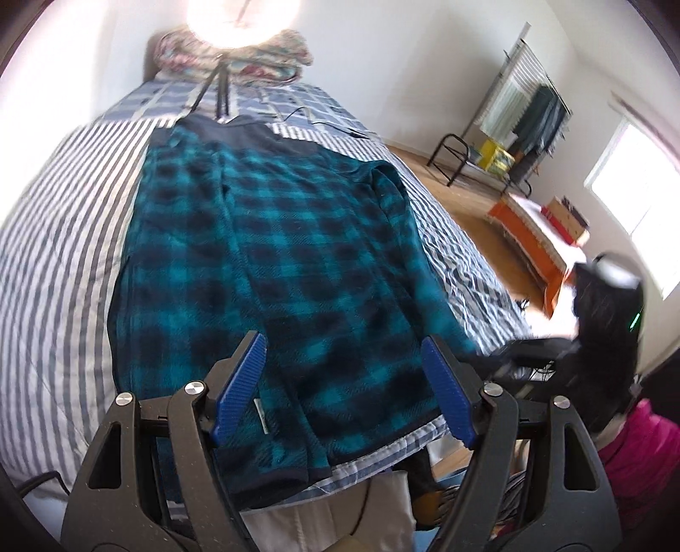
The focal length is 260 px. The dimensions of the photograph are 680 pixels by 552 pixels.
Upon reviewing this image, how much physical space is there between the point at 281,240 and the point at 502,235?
86.62 inches

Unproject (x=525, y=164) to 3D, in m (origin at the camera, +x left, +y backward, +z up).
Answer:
(-2.106, -2.255, 1.196)

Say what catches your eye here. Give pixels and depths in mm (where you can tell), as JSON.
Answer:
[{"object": "teal plaid fleece jacket", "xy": [272, 272], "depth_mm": 297}, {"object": "striped bed", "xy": [55, 238]}, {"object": "pillows", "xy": [238, 64], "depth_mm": 905}]

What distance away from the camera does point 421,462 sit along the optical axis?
0.44 meters

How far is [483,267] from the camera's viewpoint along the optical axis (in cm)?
55.1

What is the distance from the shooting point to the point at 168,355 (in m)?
0.18

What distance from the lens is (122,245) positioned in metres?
0.25

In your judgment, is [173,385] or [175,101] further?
[175,101]

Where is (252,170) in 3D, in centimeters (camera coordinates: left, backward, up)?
(15.5, -42.8, 17.8)

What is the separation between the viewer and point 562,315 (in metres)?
1.58

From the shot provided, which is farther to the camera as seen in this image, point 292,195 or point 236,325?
point 292,195

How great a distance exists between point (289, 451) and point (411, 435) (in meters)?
0.14

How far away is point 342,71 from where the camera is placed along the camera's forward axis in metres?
1.61

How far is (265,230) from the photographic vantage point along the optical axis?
0.34 metres

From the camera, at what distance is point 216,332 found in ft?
0.69

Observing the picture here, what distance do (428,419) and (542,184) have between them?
4.04 metres

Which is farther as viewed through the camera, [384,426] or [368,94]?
[368,94]

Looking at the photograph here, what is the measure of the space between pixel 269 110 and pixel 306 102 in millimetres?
347
